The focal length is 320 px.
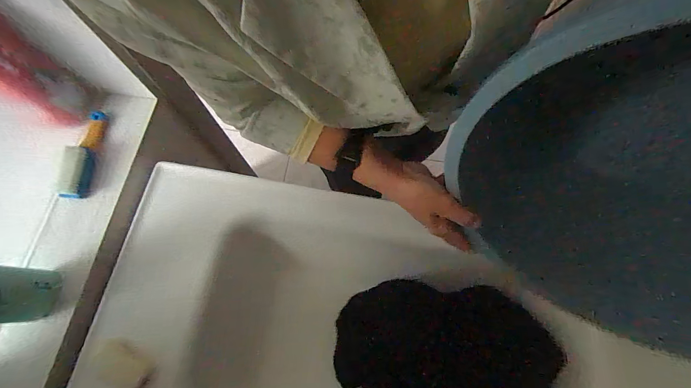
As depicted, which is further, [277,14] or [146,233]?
[146,233]

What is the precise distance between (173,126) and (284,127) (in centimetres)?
38.9

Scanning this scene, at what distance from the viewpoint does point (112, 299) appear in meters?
0.492

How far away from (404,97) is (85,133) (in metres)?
0.583

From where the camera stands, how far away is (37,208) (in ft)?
1.868

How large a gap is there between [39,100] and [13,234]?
217 mm

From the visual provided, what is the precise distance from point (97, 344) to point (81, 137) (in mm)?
339

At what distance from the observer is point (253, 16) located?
0.200 m

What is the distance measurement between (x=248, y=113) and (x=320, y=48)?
16.2 cm

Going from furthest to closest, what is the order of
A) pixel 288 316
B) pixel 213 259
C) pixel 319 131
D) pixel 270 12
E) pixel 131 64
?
1. pixel 288 316
2. pixel 213 259
3. pixel 131 64
4. pixel 319 131
5. pixel 270 12

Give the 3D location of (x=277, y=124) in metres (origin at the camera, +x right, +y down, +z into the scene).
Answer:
(-0.078, -0.080, 0.370)

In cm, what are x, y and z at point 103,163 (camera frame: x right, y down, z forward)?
(-41.0, -5.2, 54.9)

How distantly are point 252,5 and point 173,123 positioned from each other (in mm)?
533

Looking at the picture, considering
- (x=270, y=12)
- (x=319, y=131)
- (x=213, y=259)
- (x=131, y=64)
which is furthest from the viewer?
(x=213, y=259)

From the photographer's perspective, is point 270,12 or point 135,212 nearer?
point 270,12

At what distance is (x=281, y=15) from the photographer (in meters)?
0.205

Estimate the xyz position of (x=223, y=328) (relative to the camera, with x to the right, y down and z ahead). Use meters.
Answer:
(-0.218, 0.241, 0.578)

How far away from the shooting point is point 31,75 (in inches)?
19.33

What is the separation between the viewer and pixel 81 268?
57.1 centimetres

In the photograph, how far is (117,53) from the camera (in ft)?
1.604

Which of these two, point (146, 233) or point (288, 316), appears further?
point (288, 316)

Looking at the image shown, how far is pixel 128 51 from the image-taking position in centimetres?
49.3

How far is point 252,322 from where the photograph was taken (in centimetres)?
61.5
